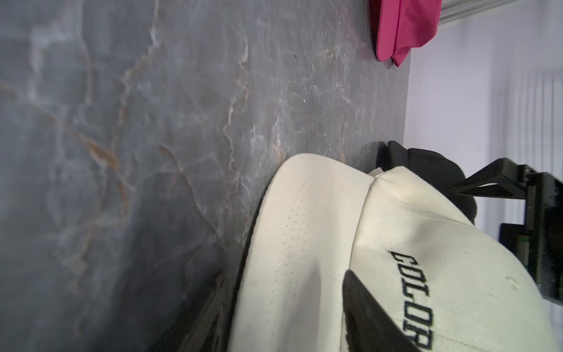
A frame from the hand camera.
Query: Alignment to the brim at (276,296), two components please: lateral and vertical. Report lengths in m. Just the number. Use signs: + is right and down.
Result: (-0.004, 0.005)
